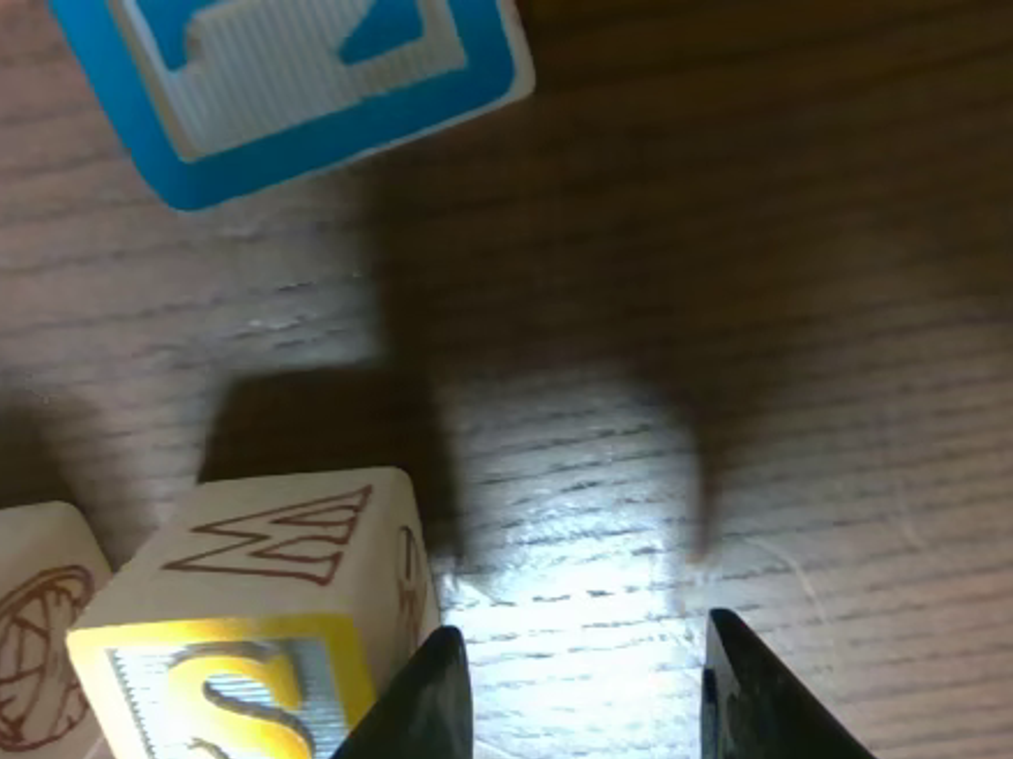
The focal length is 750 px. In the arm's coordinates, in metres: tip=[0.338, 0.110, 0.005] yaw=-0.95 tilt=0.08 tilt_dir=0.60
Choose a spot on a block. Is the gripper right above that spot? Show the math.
Block: at (248, 633)
Spot straight below the gripper: (566, 614)
Offset right in the picture ~ -0.032 m
Offset up in the picture ~ 0.018 m, ignoring height (the point only appears below the landing spot because of the viewpoint)
Picture right, in the arm's axes = (cos(yaw), sin(yaw)) = (cos(-0.95), sin(-0.95)) = (0.582, -0.813)
Picture up, in the arm's axes = (-sin(yaw), cos(yaw)) = (0.813, 0.582)
Move = offset right * picture right + offset up * picture up = -0.032 * (0.582, -0.813) + 0.018 * (0.813, 0.582) = (-0.004, 0.036) m
Target = tip + move = (0.338, 0.110) + (-0.004, 0.036) = (0.334, 0.146) m
Length of the move = sqrt((-0.004)**2 + 0.036**2) = 0.036 m
Lined up (within 0.02 m)? 0.036 >= 0.02, so no
